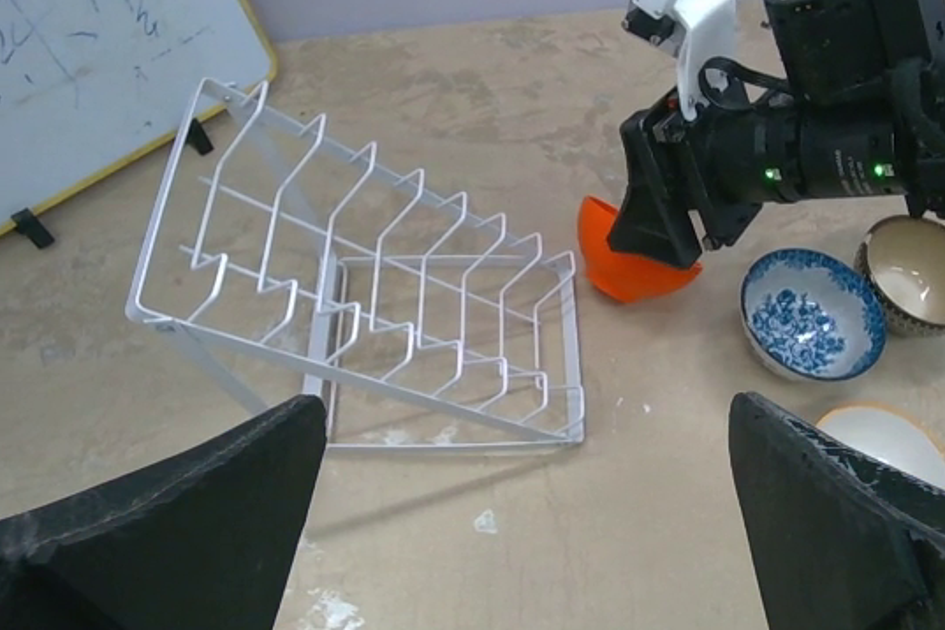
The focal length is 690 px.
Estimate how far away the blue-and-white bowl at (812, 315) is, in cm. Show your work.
Actual span ≈ 10.8 cm
Opposite edges: (813, 250), (813, 380)
Apparent span = 380 − 250 = 130 px
Distance = focal length × actual span ÷ apparent span = 690 × 10.8 ÷ 130 = 57.3 cm
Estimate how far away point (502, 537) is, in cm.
47.5
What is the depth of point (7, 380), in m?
0.486
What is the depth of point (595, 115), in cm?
69.6
